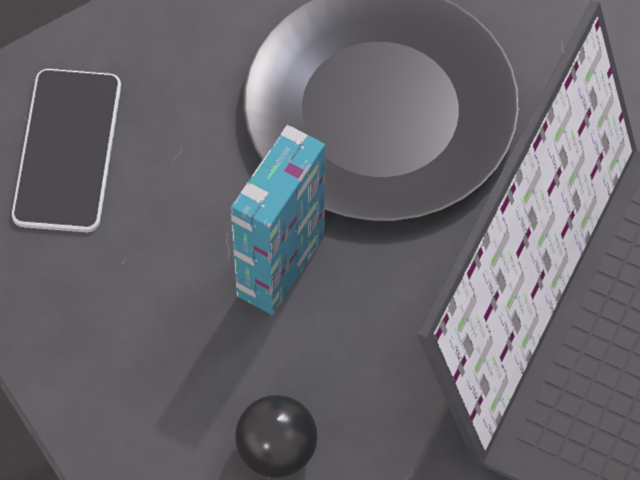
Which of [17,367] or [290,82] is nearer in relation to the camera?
[17,367]

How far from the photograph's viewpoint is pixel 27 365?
5.649 ft

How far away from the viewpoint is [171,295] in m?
1.752

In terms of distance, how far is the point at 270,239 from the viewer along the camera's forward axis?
1617mm

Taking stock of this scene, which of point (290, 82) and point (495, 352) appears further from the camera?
point (290, 82)

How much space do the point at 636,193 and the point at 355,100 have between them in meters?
0.263

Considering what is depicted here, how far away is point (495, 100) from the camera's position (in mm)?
1824

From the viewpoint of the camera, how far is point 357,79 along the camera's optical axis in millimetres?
1846

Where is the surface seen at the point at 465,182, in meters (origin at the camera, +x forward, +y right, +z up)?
(1.783, 0.127, 0.050)

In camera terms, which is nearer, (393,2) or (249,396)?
(249,396)

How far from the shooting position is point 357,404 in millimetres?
1707

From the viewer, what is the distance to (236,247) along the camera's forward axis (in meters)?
1.665

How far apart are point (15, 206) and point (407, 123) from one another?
0.353 m

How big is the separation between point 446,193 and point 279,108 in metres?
0.171

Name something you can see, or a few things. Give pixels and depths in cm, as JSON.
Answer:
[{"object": "plate", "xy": [386, 101], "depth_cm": 183.6}, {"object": "box", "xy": [279, 219], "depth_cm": 161.3}]

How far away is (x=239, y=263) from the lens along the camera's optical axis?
66.50 inches

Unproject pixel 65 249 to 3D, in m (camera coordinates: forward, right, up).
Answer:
(1.771, -0.220, -0.008)

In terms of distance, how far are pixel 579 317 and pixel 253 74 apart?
36.5 centimetres
